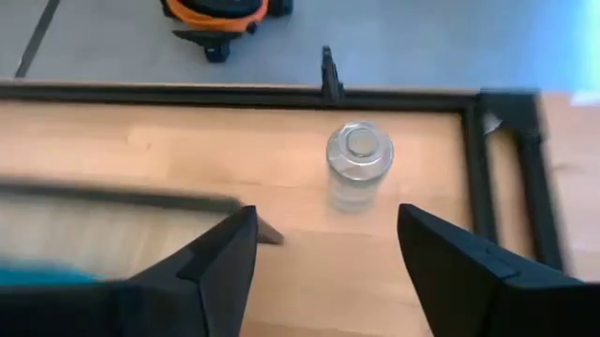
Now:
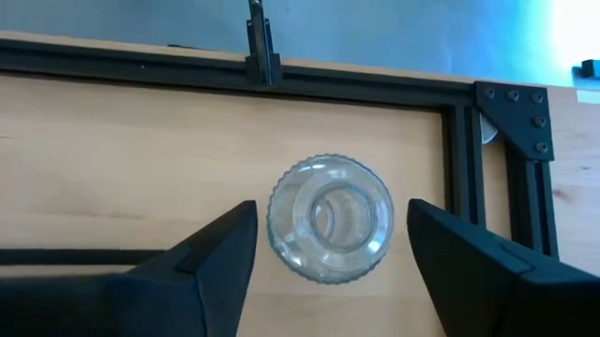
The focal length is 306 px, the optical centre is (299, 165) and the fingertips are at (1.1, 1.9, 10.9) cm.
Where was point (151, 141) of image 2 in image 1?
[263, 139]
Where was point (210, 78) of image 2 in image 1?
[299, 101]
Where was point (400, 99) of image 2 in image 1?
[427, 105]
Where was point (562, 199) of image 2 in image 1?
[564, 171]
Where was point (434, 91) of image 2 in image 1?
[451, 98]
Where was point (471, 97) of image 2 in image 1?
[478, 100]
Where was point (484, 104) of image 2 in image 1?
[488, 104]
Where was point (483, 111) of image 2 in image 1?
[487, 110]
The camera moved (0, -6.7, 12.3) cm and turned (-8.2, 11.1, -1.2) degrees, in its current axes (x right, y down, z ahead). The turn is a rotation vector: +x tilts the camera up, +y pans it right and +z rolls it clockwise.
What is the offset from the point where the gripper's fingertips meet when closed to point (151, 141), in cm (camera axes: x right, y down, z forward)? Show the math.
In image 1: (263, 139)
Lens distortion: small
Without the rotation = (263, 139) rotated by (8.2, -11.1, 1.2) degrees = (200, 90)
Disparity in y = 90 − 141 = -51 px
Pixels from centre = 90 − 165 = -75 px
Depth = (focal length × move down − pixels from centre × move ahead) / disparity = (306 × (-6.7) − (-75) × 12.3) / (-51) = (-2050.2 − (-922.5)) / (-51) = -1127.7 / (-51) = 22.1 cm
Right of the camera = (x − centre x) × depth / focal length = (151 − 299) × 22.1 / 306 = -10.7 cm
Down from the camera = (y − centre y) × depth / focal length = (141 − 165) × 22.1 / 306 = -1.7 cm
From the fingertips = (right, down, depth) − fingertips = (-10.7, -1.7, 22.1) − (1.1, 1.9, 10.9) = (-11.8, -3.6, 11.2) cm
Between the fingers? no
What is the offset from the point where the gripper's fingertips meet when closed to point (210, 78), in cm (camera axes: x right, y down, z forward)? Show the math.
In image 1: (299, 101)
Lens distortion: small
Without the rotation = (299, 101) rotated by (8.2, -11.1, 1.2) degrees = (240, 51)
Disparity in x = 240 − 210 = 30 px
Pixels from centre = 240 − 299 = -59 px
Depth = (focal length × move right − pixels from centre × move ahead) / disparity = (306 × 0 − (-59) × 12.3) / 30 = (0 − (-725.7)) / 30 = 725.7 / 30 = 24.2 cm
Right of the camera = (x − centre x) × depth / focal length = (210 − 299) × 24.2 / 306 = -7.0 cm
Down from the camera = (y − centre y) × depth / focal length = (78 − 165) × 24.2 / 306 = -6.9 cm
From the fingertips = (right, down, depth) − fingertips = (-7.0, -6.9, 24.2) − (1.1, 1.9, 10.9) = (-8.1, -8.8, 13.3) cm
Between the fingers? no
